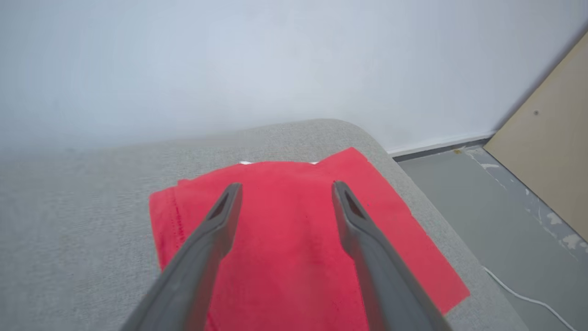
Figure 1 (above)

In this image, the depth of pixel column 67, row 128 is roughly 37 centimeters.
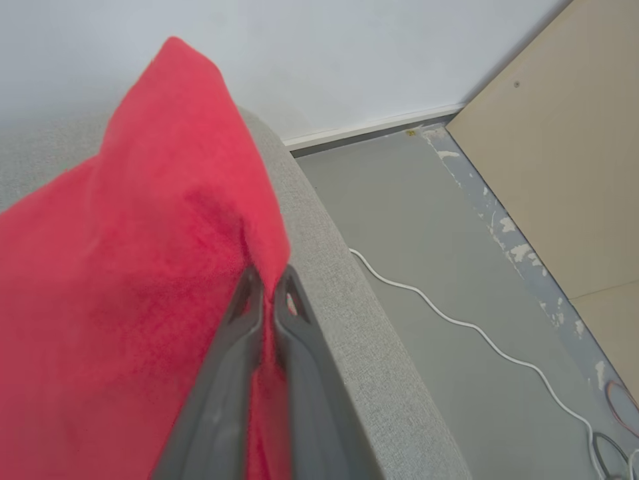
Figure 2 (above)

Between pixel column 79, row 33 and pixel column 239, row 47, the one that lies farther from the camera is pixel column 239, row 47.
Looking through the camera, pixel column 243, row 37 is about 43 centimeters away.
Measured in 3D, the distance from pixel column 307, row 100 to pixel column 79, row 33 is 37 centimeters.
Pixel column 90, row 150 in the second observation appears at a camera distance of 25 centimeters.
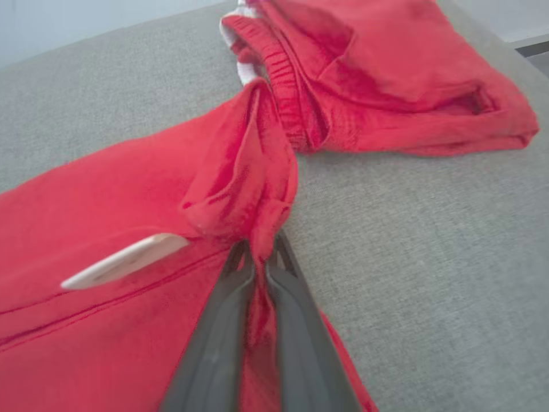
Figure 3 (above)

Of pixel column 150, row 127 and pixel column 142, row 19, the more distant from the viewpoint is pixel column 142, row 19.
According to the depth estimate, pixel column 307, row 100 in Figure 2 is 61 centimeters from the camera.
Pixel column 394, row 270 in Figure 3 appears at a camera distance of 14 centimeters.
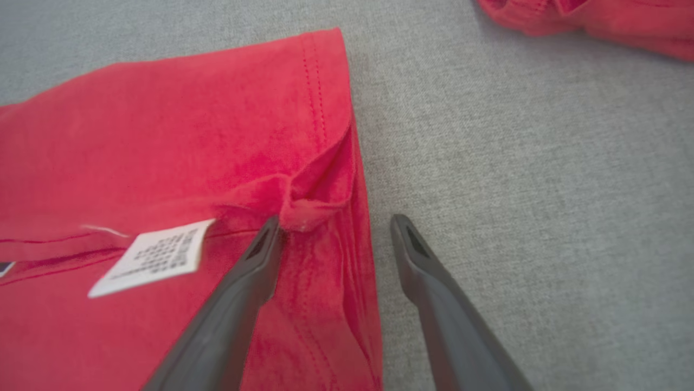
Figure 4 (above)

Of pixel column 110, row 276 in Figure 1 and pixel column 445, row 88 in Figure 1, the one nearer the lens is pixel column 110, row 276 in Figure 1.
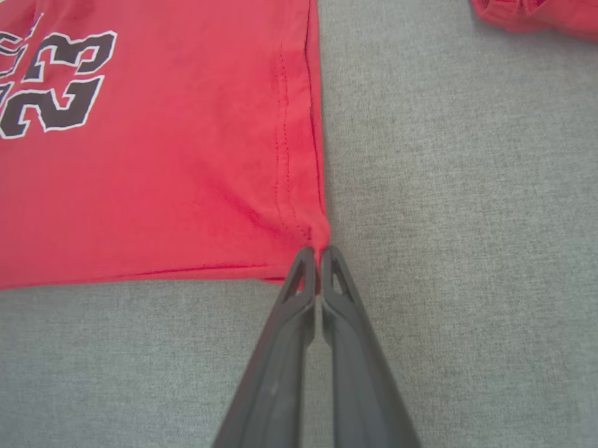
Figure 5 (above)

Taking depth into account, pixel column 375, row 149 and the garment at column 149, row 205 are 13 centimeters apart.
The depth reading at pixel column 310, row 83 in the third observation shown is 14 centimeters.
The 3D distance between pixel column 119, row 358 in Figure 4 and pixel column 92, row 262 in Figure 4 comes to 4 centimeters.
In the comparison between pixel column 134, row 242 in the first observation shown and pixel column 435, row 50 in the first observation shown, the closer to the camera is pixel column 134, row 242 in the first observation shown.
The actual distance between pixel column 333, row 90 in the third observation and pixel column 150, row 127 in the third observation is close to 12 centimeters.
